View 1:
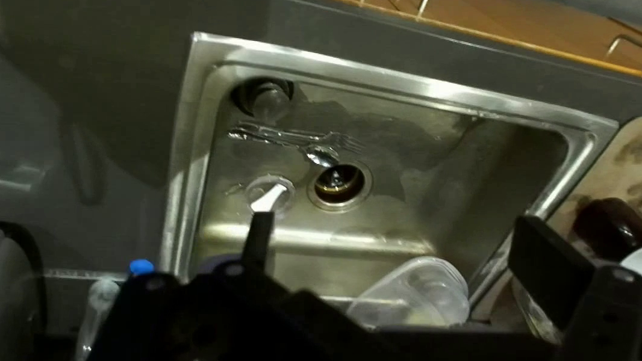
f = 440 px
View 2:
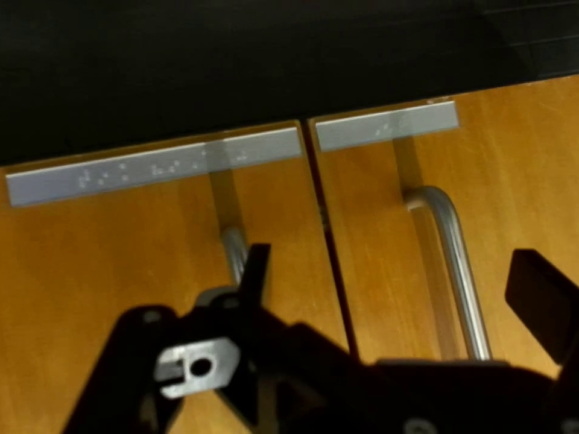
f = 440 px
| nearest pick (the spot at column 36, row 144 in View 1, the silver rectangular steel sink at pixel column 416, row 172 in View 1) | spot at column 36, row 144 in View 1 |
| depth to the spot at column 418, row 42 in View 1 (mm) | 449 |
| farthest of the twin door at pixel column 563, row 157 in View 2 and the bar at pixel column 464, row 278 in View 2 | twin door |
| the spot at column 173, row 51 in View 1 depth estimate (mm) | 413 |
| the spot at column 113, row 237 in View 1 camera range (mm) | 555 |
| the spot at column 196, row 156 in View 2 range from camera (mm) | 204 |
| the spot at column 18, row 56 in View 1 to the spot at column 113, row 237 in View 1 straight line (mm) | 245 |
